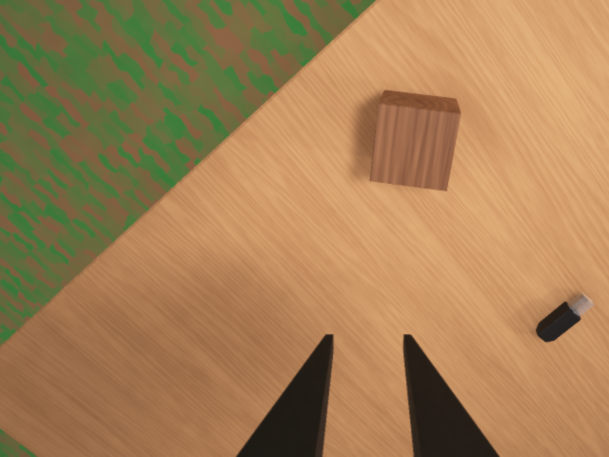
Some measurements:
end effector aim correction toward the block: Right by 29 millimetres / up by 39 millimetres.
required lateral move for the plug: Right.
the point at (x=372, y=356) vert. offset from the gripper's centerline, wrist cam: Down by 166 millimetres.
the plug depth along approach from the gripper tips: 201 millimetres.
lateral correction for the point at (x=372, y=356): Right by 4 millimetres.
